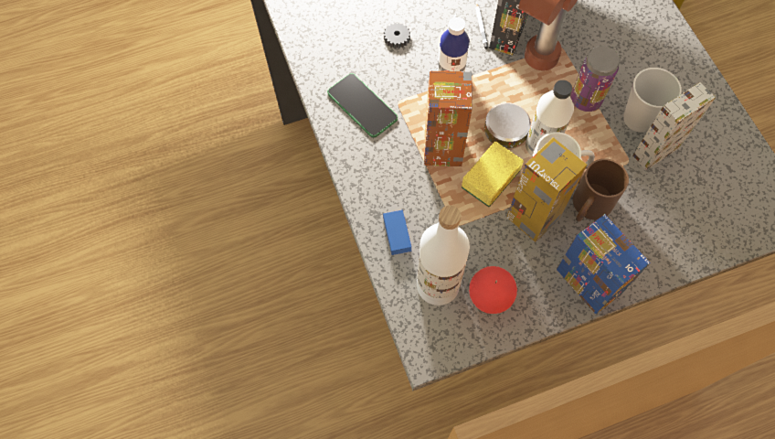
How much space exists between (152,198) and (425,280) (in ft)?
4.452

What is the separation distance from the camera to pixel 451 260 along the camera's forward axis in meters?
1.102

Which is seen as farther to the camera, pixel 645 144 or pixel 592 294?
pixel 645 144

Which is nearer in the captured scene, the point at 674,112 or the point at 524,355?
the point at 674,112

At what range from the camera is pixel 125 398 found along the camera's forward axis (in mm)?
2039

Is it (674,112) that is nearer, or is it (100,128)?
(674,112)

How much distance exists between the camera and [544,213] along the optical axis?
1223 mm

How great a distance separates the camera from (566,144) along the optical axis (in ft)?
4.293

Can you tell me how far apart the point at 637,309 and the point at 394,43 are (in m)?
1.138

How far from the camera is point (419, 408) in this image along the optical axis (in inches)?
79.61

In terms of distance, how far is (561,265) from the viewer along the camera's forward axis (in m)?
1.279

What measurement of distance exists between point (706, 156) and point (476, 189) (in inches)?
17.91

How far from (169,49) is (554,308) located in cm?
176.8

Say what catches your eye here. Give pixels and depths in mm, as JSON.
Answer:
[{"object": "bottle", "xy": [442, 258], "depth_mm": 1098}, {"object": "sponge", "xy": [492, 174], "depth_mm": 1339}]

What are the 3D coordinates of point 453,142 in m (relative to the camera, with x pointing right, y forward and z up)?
(0.118, 1.306, 0.137)

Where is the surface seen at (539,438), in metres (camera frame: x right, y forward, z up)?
(0.265, 1.280, -0.381)

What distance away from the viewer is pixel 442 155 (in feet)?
4.431

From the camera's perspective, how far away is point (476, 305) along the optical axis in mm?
1242
